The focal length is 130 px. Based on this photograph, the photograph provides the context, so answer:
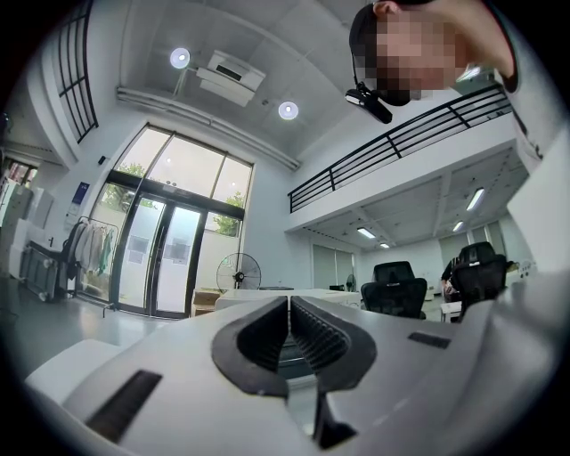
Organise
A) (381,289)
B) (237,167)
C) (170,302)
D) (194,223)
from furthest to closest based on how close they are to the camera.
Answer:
(237,167), (194,223), (170,302), (381,289)

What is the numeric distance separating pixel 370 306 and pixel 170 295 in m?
3.23

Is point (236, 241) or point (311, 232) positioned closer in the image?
point (236, 241)

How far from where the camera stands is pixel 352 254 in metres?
6.21

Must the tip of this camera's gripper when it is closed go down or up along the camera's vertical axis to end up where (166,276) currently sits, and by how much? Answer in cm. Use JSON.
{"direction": "down", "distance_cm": 90.5}

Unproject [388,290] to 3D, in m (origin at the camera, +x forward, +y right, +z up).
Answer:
(0.819, 0.777, -0.480)

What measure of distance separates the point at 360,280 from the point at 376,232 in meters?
2.96

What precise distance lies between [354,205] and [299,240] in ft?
6.90

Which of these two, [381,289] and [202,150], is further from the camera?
[202,150]

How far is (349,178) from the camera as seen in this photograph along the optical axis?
9.223 ft

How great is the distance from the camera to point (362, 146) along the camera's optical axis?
2485mm

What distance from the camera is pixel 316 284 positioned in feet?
13.68

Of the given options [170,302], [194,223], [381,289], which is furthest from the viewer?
[194,223]

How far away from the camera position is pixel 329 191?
3.19 meters

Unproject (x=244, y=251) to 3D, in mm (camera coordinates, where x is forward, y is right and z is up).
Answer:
(2969, -974, -542)

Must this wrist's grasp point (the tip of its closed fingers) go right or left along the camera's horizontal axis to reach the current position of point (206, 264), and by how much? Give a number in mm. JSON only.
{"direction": "left", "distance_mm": 1753}

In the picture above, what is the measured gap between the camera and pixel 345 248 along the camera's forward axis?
19.002ft

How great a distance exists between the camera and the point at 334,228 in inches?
166.51

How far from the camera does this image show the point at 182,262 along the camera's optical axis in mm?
2289

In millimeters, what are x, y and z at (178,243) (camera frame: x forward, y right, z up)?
(2335, -2259, -324)

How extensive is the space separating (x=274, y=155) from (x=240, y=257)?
3349 mm

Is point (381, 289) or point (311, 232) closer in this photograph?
point (381, 289)

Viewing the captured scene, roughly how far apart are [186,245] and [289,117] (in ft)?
13.14

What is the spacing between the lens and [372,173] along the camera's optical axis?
214.8 centimetres

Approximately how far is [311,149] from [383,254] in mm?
5647

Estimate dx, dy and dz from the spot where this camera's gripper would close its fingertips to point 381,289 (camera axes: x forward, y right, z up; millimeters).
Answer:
(748, 728, -421)

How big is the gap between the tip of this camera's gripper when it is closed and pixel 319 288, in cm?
466.7
